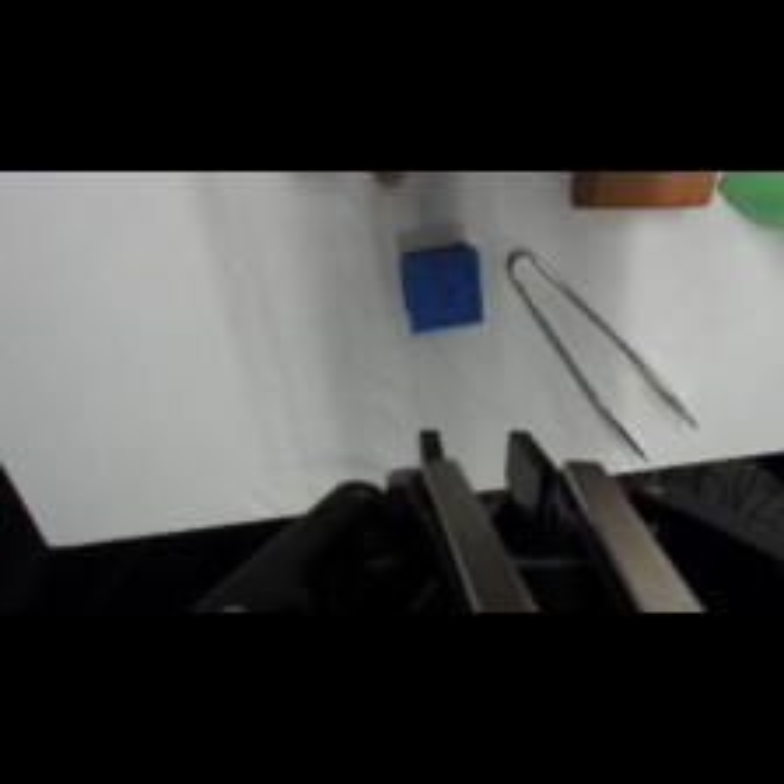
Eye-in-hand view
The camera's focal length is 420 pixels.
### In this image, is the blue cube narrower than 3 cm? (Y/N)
N.

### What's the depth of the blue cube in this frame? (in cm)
I'd say 31.9 cm.

